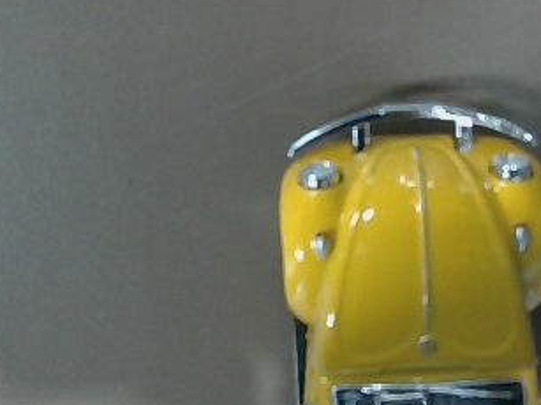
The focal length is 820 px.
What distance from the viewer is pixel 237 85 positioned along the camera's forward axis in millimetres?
155

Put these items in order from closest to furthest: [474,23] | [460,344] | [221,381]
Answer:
[460,344], [474,23], [221,381]

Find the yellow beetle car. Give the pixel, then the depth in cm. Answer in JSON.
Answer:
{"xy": [415, 298], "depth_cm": 13.0}

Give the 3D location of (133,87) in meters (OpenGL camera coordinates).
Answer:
(-0.026, 0.022, -0.156)

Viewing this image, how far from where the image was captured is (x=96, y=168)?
161 millimetres

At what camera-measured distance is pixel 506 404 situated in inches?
4.99

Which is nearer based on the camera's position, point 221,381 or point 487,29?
point 487,29

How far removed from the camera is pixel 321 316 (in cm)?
13.5

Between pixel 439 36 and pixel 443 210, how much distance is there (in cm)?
3.8

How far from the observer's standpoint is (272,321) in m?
0.17

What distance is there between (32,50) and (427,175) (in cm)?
7.7

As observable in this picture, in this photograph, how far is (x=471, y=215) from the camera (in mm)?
131

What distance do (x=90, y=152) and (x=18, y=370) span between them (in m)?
0.05

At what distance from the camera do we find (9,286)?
0.553 feet

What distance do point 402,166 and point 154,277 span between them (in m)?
0.06

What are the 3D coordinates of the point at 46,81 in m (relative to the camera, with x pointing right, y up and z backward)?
(-0.042, 0.023, -0.157)

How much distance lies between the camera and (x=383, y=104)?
0.15m

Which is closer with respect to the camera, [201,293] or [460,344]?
[460,344]
